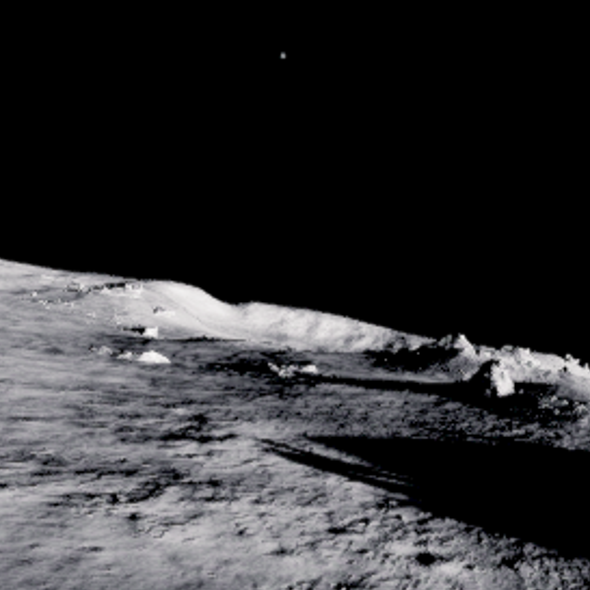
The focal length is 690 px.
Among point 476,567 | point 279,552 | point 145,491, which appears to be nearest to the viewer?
point 279,552

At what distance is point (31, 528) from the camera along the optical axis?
1763 cm

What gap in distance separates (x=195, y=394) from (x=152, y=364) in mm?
19539

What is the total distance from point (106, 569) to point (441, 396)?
2031 inches

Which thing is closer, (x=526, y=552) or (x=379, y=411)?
(x=526, y=552)

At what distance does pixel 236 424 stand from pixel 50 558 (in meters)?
25.8

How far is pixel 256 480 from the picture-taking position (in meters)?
28.3

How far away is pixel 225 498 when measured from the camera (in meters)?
24.7

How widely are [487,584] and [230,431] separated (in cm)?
2081

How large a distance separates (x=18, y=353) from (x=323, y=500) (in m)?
39.0

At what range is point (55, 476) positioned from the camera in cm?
2285

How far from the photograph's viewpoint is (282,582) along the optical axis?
17.5 metres

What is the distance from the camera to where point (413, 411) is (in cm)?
5496

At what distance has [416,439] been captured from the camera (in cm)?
4332

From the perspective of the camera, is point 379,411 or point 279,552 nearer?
point 279,552

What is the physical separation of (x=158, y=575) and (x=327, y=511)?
33.8 feet

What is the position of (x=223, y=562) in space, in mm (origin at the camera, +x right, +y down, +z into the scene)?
(-1865, 7078, 18056)

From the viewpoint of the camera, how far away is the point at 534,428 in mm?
51464

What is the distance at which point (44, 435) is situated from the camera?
94.0 feet

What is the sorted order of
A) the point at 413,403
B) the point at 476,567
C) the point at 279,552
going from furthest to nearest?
1. the point at 413,403
2. the point at 476,567
3. the point at 279,552

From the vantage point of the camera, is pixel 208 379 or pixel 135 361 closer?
pixel 208 379

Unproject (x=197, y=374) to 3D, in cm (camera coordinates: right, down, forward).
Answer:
(-929, 792, 6596)

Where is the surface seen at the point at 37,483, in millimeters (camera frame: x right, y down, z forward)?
(-8091, 6009, 21713)
